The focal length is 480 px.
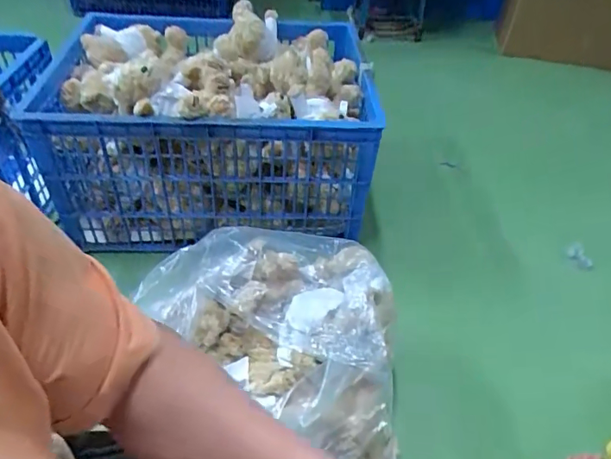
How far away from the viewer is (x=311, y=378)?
36.09 inches

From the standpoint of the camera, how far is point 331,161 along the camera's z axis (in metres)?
1.142

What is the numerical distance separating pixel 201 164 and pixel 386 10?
4.730ft

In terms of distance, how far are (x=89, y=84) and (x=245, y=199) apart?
46.1cm

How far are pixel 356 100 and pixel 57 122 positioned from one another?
712 millimetres

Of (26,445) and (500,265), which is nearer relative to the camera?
(26,445)

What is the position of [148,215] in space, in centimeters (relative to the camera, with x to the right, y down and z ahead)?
(-41.8, -3.8, 127.9)

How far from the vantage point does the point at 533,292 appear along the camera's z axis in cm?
180.9

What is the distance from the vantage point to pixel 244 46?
1428mm

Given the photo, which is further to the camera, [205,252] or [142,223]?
[142,223]

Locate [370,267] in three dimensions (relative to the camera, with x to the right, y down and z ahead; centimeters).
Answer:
(12.7, 7.5, 93.1)

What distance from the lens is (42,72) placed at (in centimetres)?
132.2

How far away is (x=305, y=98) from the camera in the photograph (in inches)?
47.23

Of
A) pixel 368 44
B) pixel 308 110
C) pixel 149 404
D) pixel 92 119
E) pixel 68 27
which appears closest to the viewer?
pixel 149 404

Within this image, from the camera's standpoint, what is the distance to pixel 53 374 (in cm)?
29.6

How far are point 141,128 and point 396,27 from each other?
1.713 m

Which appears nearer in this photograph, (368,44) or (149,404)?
(149,404)

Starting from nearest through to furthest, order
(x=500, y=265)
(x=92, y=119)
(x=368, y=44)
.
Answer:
(x=92, y=119)
(x=500, y=265)
(x=368, y=44)

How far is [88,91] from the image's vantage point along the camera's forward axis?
3.717 ft

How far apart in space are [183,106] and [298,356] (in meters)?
0.576

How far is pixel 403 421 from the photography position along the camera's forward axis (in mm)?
1809

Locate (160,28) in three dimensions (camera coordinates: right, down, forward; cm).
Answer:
(-41.4, -57.5, 137.1)

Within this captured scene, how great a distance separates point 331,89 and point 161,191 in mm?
509
